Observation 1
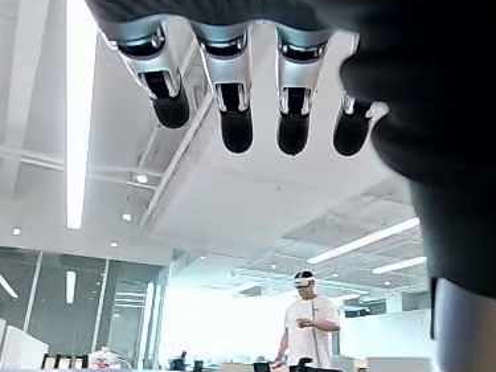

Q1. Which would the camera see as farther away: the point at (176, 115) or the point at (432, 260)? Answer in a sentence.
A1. The point at (176, 115) is further.

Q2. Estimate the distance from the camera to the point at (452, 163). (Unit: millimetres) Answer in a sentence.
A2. I'd say 61 mm.

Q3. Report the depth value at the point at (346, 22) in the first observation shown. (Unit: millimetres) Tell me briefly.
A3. 65 mm from the camera.

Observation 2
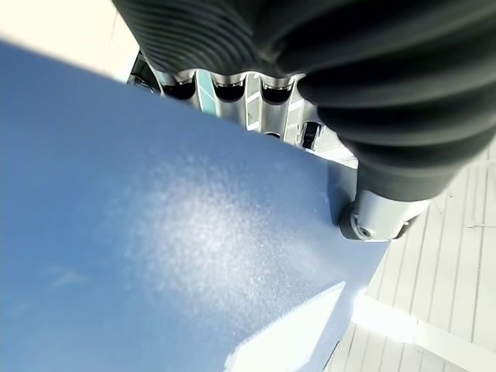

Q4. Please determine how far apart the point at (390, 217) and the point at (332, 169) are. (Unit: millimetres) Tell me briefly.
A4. Just about 26 mm.

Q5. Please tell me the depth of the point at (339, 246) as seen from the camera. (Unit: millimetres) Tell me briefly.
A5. Around 114 mm.

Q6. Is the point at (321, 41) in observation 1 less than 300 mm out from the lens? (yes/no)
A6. Yes

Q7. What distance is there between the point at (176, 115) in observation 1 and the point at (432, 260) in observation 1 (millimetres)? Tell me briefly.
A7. About 126 mm, straight-line.

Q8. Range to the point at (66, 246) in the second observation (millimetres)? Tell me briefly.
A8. About 50 mm.

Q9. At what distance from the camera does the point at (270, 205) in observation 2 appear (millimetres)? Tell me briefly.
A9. Depth: 81 mm.

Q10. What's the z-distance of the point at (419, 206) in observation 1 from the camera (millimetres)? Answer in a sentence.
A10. The camera is 72 mm from the point at (419, 206) in observation 1.

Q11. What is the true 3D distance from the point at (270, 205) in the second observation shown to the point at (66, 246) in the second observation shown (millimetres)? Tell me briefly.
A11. Estimated: 55 mm.

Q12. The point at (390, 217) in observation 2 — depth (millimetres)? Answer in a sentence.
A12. It's roughly 79 mm from the lens.

